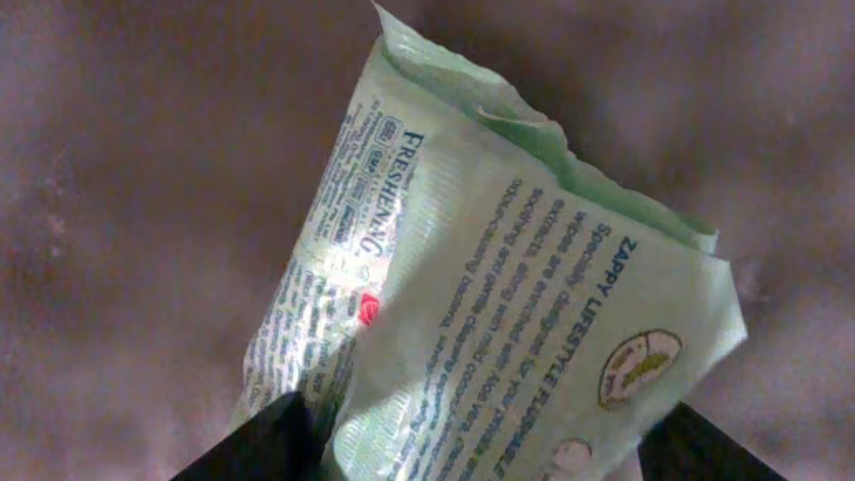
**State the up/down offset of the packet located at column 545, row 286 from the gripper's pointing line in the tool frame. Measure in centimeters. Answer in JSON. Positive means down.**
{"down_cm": -3.5}

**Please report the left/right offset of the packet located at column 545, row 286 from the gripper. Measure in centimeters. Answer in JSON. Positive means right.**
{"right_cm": 1.0}

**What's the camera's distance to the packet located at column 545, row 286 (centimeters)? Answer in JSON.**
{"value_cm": 6.9}

